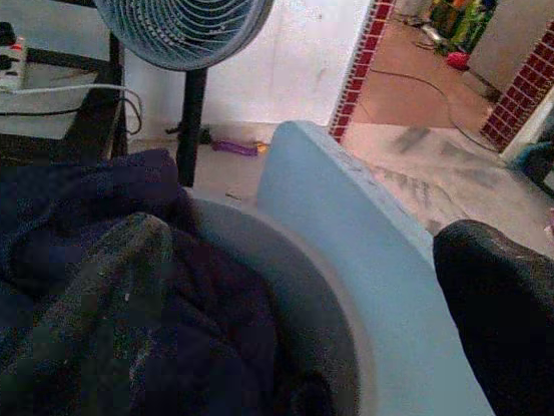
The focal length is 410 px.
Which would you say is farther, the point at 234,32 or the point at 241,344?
the point at 234,32

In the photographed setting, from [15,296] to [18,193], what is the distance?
0.304 feet

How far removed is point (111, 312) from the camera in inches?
2.67

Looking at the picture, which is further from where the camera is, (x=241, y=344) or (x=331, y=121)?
(x=331, y=121)

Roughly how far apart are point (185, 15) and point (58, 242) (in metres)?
0.423

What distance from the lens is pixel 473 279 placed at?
0.280 ft

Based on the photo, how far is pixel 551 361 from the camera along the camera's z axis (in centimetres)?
6.4

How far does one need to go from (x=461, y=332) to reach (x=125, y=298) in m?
0.073

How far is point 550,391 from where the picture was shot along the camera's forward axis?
0.211ft

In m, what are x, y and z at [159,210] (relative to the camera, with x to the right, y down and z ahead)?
(-0.109, 0.002, 0.373)

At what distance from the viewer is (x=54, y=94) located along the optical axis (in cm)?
79.2

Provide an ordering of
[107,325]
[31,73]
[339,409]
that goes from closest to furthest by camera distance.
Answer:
[107,325] < [339,409] < [31,73]

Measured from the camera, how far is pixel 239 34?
0.575 m

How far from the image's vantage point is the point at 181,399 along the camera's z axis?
29.2cm

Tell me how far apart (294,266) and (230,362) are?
0.116 metres

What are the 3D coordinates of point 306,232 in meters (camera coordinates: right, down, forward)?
(0.033, 0.027, 0.453)

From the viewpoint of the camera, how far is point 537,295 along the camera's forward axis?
0.222 feet

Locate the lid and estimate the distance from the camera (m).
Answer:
[355,235], 0.393 m
